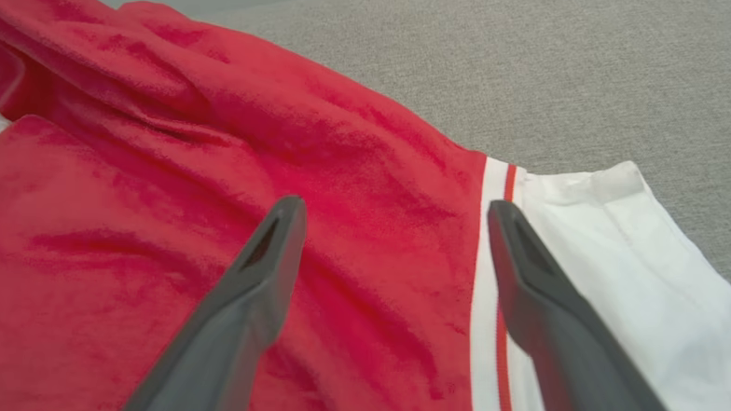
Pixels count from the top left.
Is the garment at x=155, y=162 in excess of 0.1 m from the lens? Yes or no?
Yes.
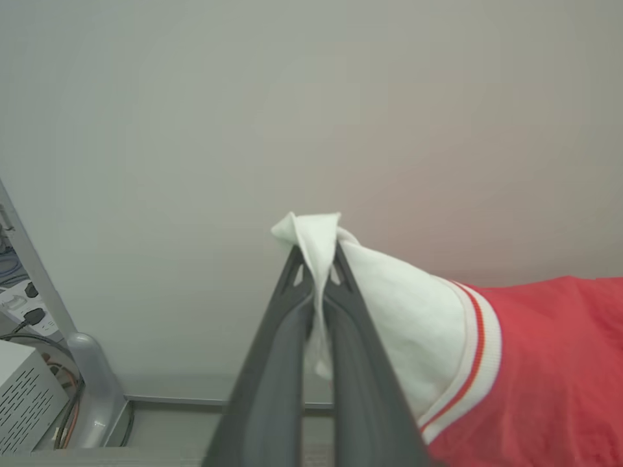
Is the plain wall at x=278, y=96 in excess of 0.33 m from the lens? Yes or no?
No.
